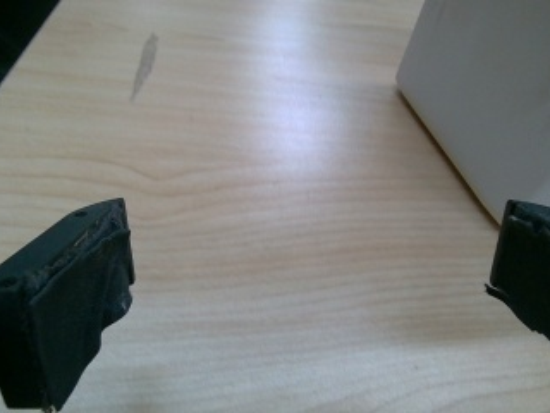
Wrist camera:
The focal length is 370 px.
Is the point at (449, 382) further away from the camera than the white box at pixel (528, 95)?
Options: No | Yes
No
Is the point at (282, 276) further away from the camera than the point at (81, 157)?
Options: No | Yes
No
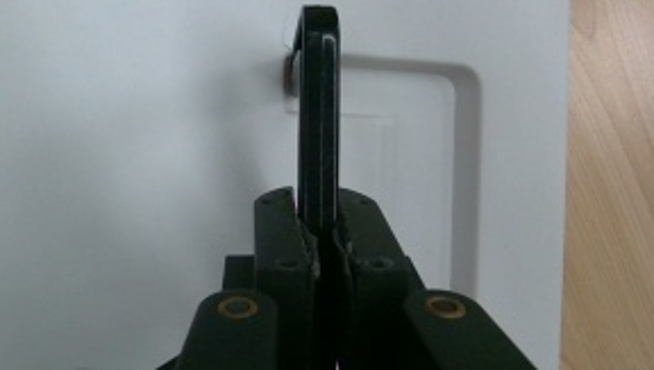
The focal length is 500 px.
Is the thin black handle at pixel (316, 112) further away from the camera than the point at (87, 337)?
Options: Yes | No
No
Is the point at (60, 316) further away from the camera than the point at (441, 244)?
Options: Yes | No
No
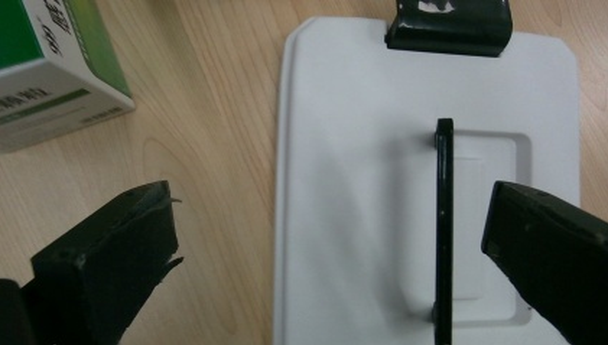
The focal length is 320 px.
Is the point at (535, 299) further away from the camera than the white plastic lid at pixel (344, 217)?
Options: Yes | No
No
Is the point at (142, 283) further away from the camera than the point at (19, 95)?
Options: Yes | No
No
